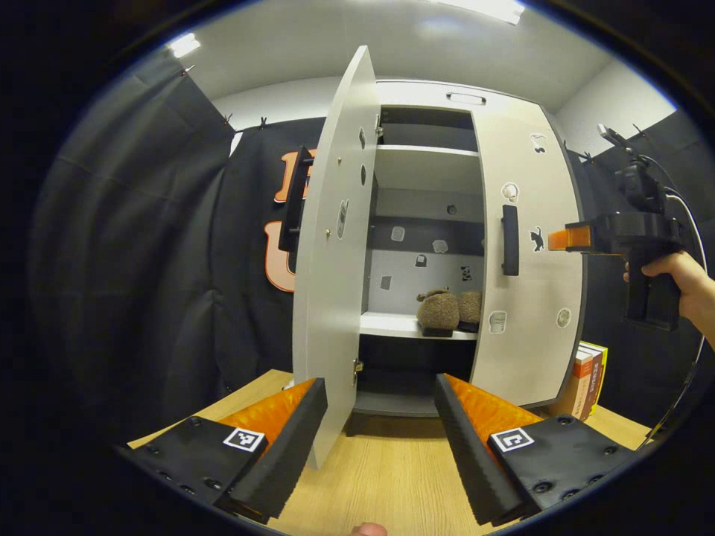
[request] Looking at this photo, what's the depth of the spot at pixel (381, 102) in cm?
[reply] That's 49.4 cm.
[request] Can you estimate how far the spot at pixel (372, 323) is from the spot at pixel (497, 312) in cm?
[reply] Just about 26.3 cm.
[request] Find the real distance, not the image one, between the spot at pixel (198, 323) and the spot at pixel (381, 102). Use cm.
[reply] That's roughly 110.8 cm.
